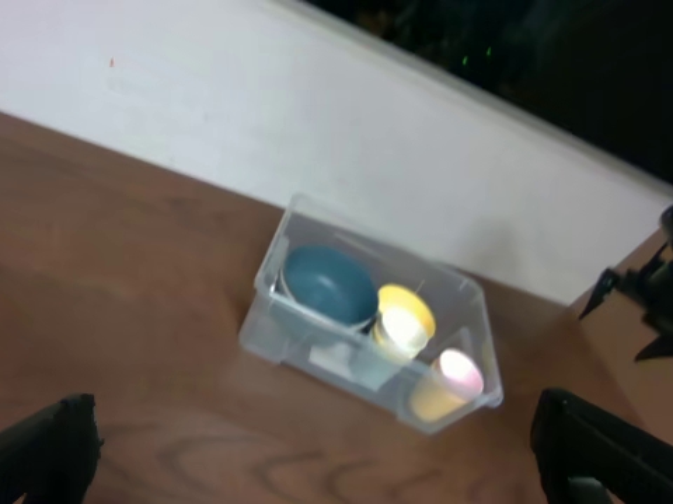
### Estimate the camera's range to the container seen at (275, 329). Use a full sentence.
In camera coordinates, the container seen at (275, 329) has a depth of 62.4 centimetres.

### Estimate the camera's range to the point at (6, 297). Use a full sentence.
In camera coordinates, the point at (6, 297) has a depth of 55.0 centimetres.

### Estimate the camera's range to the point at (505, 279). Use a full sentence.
In camera coordinates, the point at (505, 279) has a depth of 118.4 centimetres.

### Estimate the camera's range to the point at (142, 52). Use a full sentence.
In camera coordinates, the point at (142, 52) has a depth of 74.4 centimetres.

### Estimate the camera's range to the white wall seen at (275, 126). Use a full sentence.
In camera coordinates, the white wall seen at (275, 126) has a depth of 85.5 centimetres.

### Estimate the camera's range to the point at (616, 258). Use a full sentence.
In camera coordinates, the point at (616, 258) has a depth of 116.6 centimetres.

